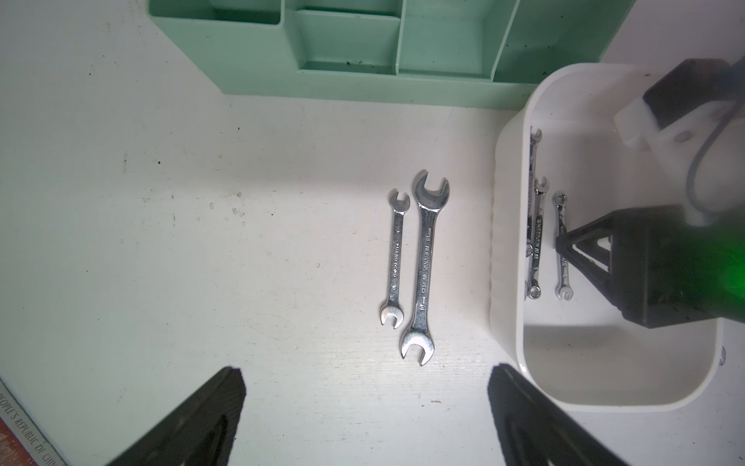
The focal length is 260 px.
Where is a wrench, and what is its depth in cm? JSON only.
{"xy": [430, 201], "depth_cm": 25.4}
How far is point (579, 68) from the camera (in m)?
0.189
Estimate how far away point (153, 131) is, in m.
0.246
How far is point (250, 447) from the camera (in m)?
0.252
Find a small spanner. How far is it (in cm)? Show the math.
Pixel: (541, 186)
Edge pixels: (533, 298), (542, 177)
Span in pixels = √((542 − 533)² + (298 − 177)²) = 121 px
True span ≈ 11.3 cm
Distance = focal length × true span ÷ span in pixels = 260 × 11.3 ÷ 121 = 24.3 cm
